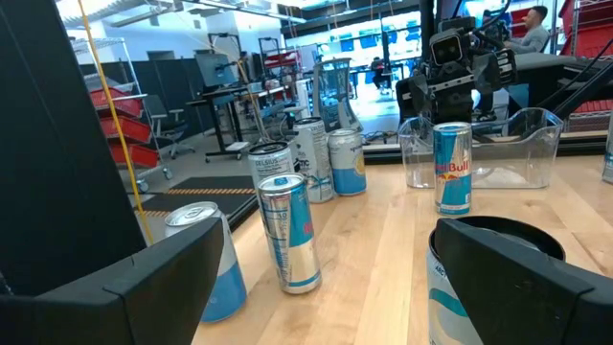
The blue aluminium can near column 452, row 132, compared to the soda can near column 282, row 188, appears on the right side in the image.
The vertical direction in the picture that takes the soda can near column 282, row 188 to the blue aluminium can near column 452, row 132 is up.
